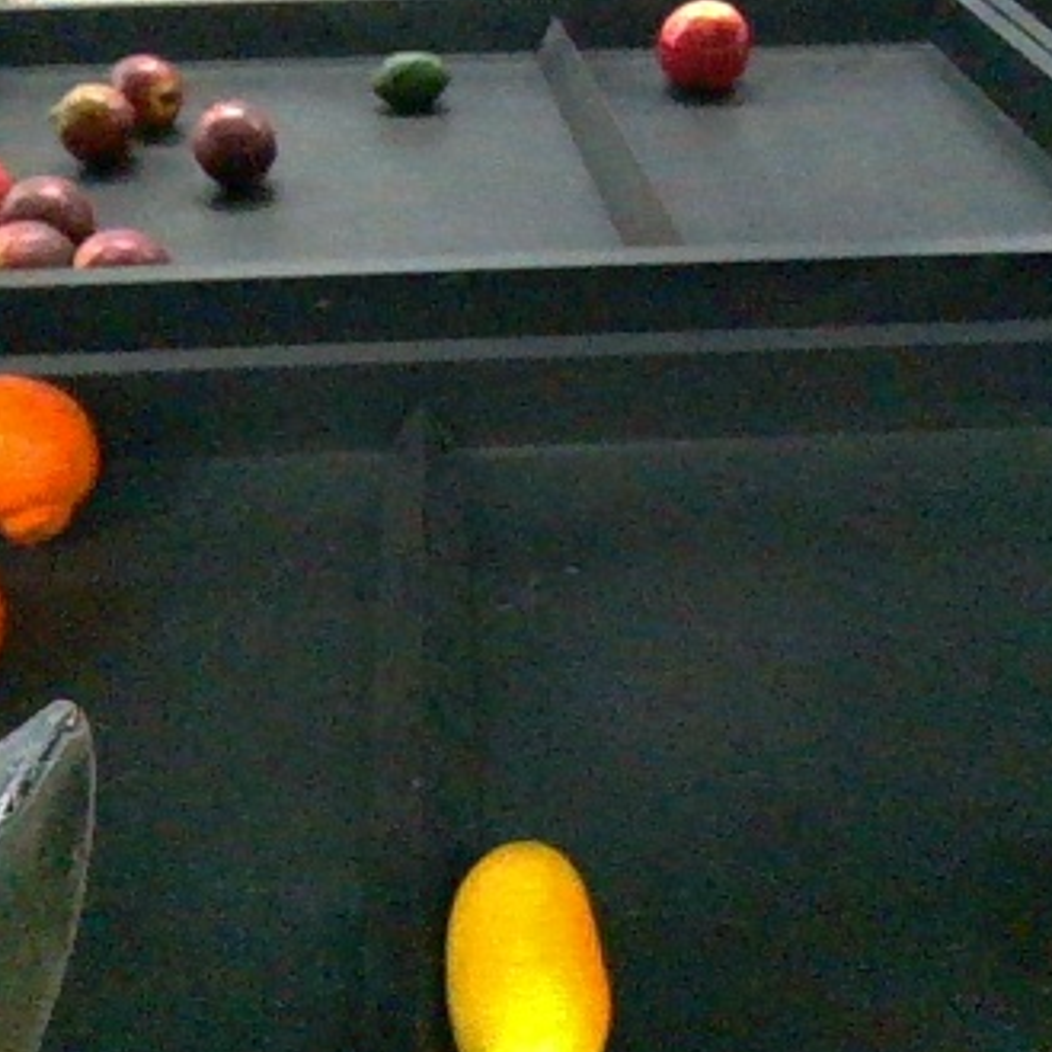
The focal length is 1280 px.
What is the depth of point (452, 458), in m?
0.841
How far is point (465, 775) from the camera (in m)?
0.620
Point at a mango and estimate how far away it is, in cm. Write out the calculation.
Position in the image: (526, 976)
Endpoints: (446, 984), (612, 984)
Apparent size = 612 − 446 = 166 px
Actual size ≈ 6.3 cm
Depth = focal length × actual size ÷ apparent size = 1280 × 6.3 ÷ 166 = 48.6 cm
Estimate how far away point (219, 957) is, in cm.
54.4
